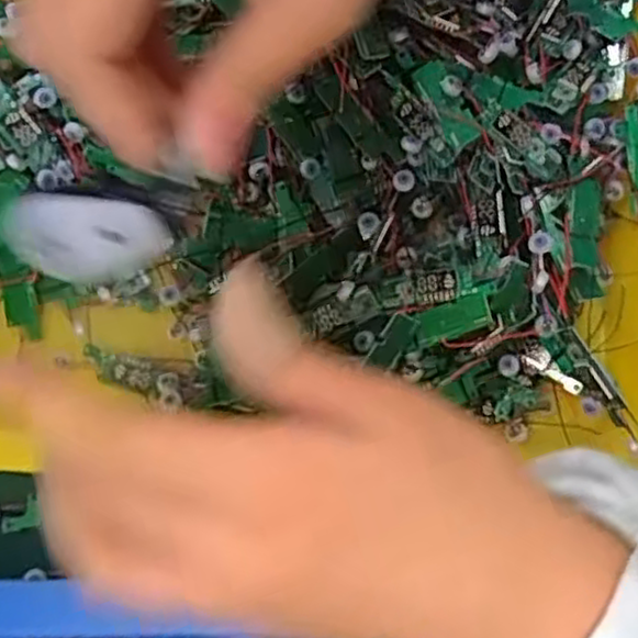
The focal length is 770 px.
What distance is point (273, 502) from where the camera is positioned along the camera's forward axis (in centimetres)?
17.4

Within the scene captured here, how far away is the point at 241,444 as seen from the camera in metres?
0.18

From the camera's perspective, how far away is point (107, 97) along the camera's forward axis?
16.6 cm

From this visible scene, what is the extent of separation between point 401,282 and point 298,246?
0.139 ft

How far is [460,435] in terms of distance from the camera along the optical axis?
0.19 m

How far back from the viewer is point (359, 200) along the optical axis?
29.6 centimetres

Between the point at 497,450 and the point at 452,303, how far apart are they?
0.09 meters

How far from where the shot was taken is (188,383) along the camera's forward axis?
1.001 ft

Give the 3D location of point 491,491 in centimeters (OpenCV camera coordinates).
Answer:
(4.3, 4.2, 19.2)

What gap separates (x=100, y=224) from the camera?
172 millimetres

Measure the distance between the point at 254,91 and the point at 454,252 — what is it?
13.8cm

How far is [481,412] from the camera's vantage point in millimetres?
303

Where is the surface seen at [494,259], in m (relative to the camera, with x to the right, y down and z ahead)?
(0.066, -0.022, 0.282)

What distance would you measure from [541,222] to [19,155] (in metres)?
0.20

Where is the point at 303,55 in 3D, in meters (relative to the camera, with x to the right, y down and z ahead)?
(-0.003, -0.064, 0.182)

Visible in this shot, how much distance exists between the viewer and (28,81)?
0.31 metres
